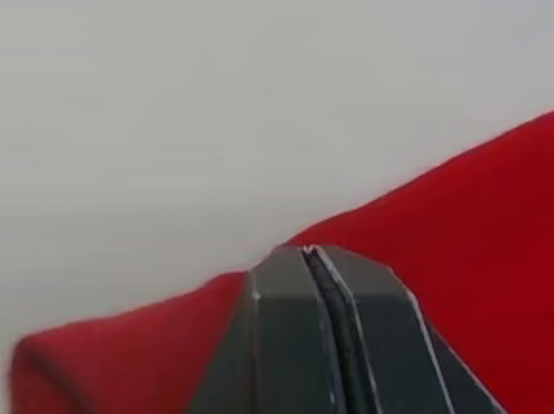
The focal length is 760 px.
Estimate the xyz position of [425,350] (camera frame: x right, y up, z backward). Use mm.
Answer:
(13, -13, -69)

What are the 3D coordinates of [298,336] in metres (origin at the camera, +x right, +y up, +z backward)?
(0.002, -0.012, -0.069)

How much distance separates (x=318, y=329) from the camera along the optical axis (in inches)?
2.75

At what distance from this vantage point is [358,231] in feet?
0.365

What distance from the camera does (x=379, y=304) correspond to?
2.86 inches

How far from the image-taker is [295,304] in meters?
0.073

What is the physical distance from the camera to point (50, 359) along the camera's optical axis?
93 millimetres

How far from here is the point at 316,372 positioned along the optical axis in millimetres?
65

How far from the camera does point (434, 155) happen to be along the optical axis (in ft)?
0.424

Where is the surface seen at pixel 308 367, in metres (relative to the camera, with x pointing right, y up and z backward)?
(0.003, -0.014, -0.066)

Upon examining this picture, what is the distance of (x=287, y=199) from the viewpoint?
0.124 metres

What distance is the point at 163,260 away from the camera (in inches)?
4.63
